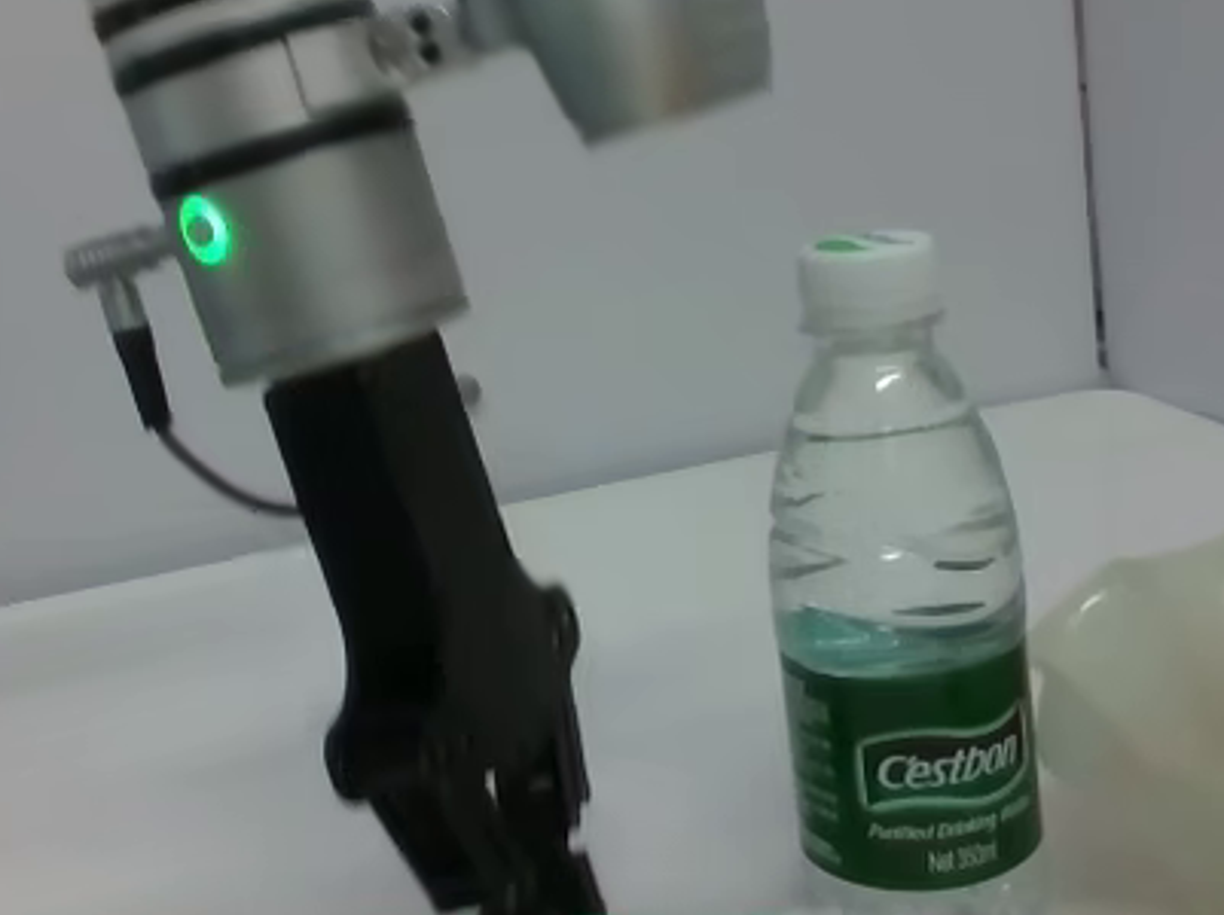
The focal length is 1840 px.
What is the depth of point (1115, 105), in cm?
90.2
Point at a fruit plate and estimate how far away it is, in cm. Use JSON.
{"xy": [1185, 727], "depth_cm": 52.3}
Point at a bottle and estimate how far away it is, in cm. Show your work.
Pixel: (892, 547)
Opposite edges: (777, 622), (1024, 600)
Apparent span = sqrt((1024 - 777)**2 + (622 - 600)**2) = 248 px
True span ~ 5.8 cm
Depth = focal length * true span / apparent span = 1840 * 5.8 / 248 = 43.0 cm
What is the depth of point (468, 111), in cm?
85.6
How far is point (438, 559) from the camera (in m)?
0.39
